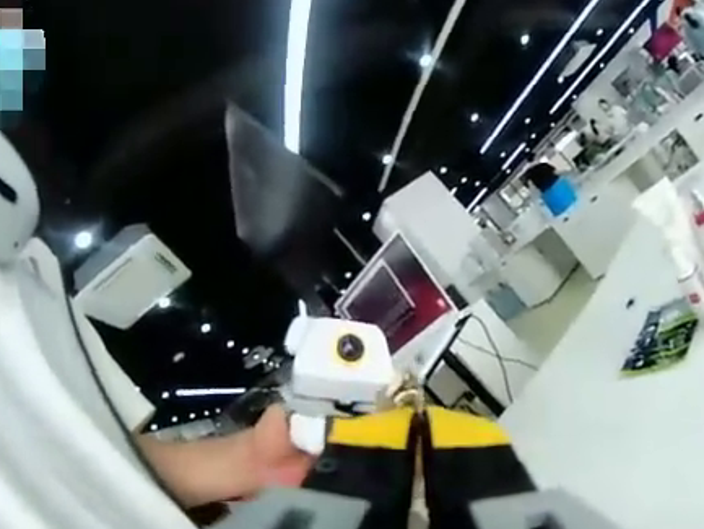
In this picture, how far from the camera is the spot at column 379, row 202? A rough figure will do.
5.3 metres
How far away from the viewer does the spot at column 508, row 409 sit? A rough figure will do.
0.5 metres
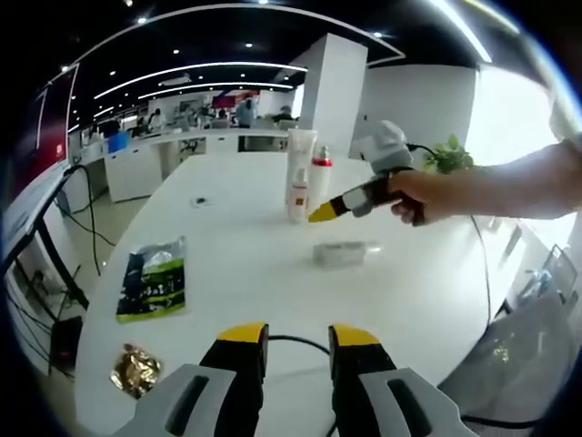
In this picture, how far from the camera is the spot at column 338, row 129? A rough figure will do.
2.4 metres
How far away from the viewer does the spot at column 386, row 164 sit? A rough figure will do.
0.2 metres
